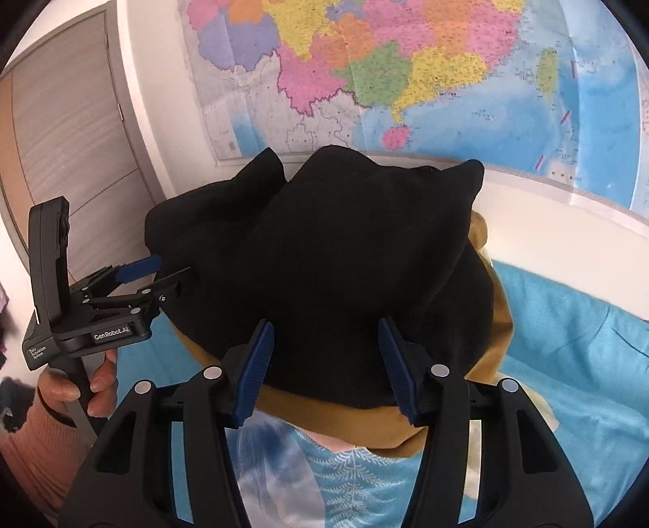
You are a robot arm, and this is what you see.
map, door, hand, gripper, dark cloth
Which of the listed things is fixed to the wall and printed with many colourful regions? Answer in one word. Map
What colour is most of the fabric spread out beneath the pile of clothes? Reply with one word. Blue
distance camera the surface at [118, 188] 86.6 centimeters from the camera.
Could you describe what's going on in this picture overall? A black garment sits on top of a brown one in a pile on blue patterned fabric, with black gripper jaws with blue tips reaching toward it. At the left, a person's hand holds another black gripper device. A colourful map hangs on the wall behind, and a grey and brown door is at the upper left.
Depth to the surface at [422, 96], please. It's roughly 17.4 centimeters from the lens.
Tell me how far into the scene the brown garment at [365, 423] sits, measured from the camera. Its depth is about 9.8 centimeters.
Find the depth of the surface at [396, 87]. I'd say 18.4 centimeters.
